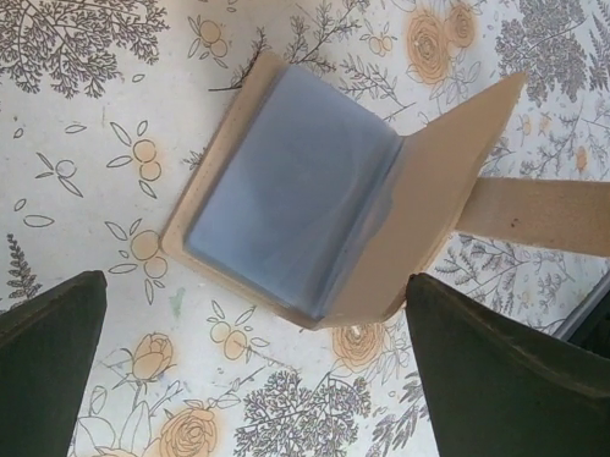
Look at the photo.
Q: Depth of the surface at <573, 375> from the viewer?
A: 81 mm
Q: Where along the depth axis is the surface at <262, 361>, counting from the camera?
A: 237 mm
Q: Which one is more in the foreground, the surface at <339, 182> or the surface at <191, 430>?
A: The surface at <191, 430>
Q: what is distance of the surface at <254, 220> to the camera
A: 234 mm
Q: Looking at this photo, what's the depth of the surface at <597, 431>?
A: 69 mm
